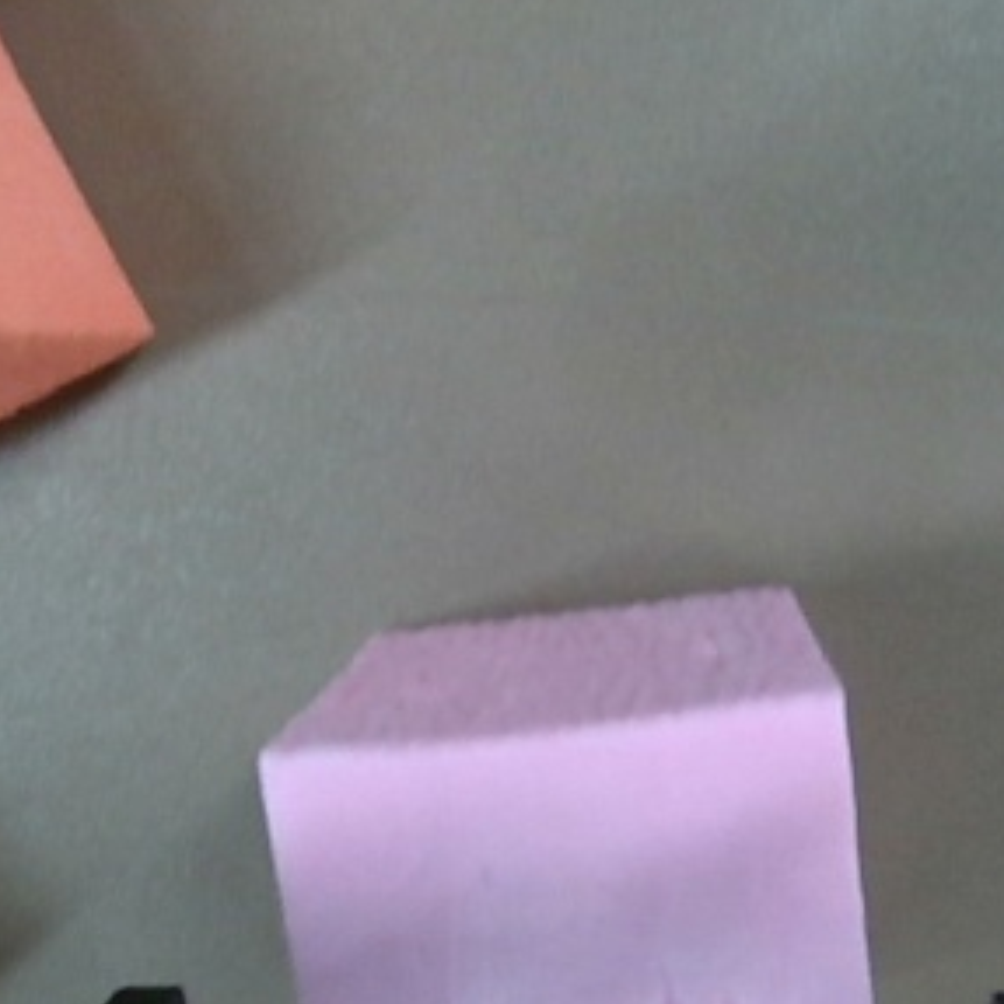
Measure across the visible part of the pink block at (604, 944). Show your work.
Physical size ~ 5.9 cm
Opposite edges: (298, 979), (861, 915)
Apparent size = sqrt((861 - 298)**2 + (979 - 915)**2) = 567 px
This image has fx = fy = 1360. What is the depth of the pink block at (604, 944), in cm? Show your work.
Distance from the camera = focal length * physical size / apparent size = 1360 * 5.9 / 567 = 14.2 cm
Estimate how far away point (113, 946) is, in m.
0.202
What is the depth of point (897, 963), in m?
0.203
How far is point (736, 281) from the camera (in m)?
0.189
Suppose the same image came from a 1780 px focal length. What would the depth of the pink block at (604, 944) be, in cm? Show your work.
Distance from the camera = focal length * physical size / apparent size = 1780 * 5.9 / 567 = 18.5 cm
